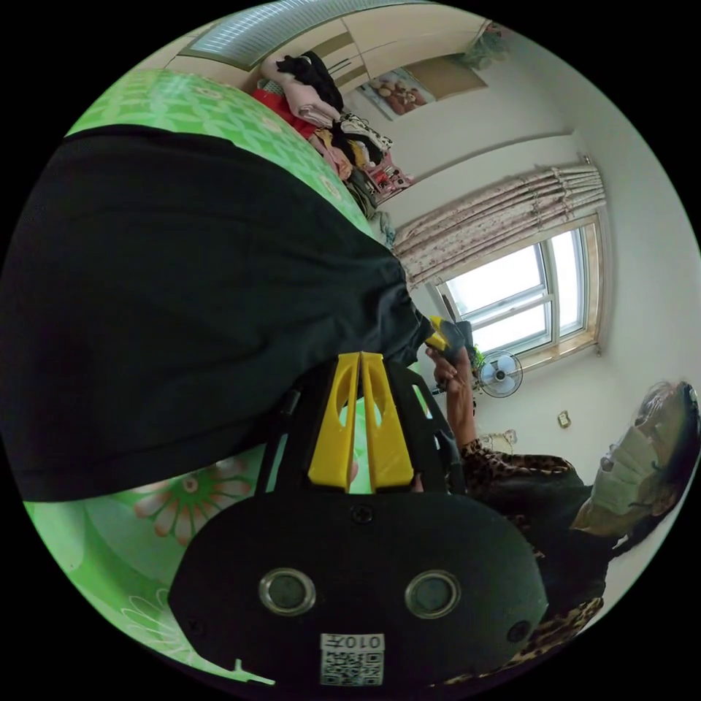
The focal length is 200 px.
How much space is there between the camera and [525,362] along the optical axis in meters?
2.324

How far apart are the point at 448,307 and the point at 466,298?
386 mm

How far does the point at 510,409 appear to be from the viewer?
223.9 centimetres

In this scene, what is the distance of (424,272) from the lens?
166.0cm

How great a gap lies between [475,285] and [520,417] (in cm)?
179.5

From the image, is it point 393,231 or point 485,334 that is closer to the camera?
point 393,231

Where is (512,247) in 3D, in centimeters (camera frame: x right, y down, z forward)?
(142.6, -98.1, 133.0)

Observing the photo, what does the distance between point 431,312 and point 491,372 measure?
975 mm

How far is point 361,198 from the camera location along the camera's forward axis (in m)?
1.148

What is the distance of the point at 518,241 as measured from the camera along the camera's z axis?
1.243 m

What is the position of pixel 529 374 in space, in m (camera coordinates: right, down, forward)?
(2.546, 0.247, 2.304)

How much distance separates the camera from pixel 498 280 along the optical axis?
1928mm

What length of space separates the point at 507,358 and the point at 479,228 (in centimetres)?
140.5

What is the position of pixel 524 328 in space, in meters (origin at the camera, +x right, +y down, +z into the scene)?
(2.350, -0.396, 2.202)

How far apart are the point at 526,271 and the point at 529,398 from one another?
164.9 cm

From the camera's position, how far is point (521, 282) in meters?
1.859

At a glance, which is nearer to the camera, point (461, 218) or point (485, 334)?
point (461, 218)

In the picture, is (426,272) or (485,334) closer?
(426,272)

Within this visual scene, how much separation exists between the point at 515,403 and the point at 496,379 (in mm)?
827

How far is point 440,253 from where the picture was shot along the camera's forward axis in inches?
58.84

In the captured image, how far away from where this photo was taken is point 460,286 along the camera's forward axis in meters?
2.087
